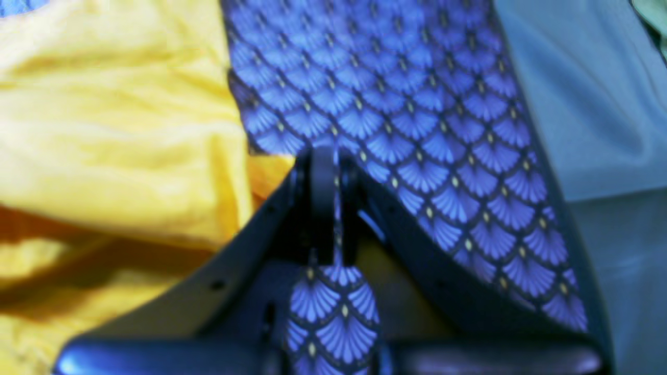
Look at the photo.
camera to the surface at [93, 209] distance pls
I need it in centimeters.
Approximately 13.2cm

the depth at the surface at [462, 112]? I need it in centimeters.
Approximately 21.0cm

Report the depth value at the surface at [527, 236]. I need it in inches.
Approximately 7.2in

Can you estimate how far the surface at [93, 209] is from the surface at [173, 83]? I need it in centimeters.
Approximately 11.3cm

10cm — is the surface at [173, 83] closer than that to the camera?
Nope

